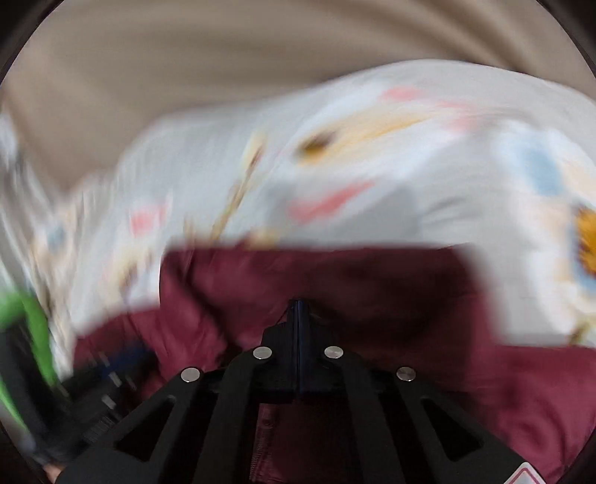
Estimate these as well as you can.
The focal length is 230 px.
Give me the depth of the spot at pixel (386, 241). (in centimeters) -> 13.0
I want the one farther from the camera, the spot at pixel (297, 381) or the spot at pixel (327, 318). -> spot at pixel (327, 318)
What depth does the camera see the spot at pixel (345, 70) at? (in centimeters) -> 20.2
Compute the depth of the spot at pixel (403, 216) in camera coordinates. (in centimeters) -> 12.9
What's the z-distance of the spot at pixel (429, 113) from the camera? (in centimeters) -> 15.1
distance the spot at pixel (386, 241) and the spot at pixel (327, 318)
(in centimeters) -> 5.6
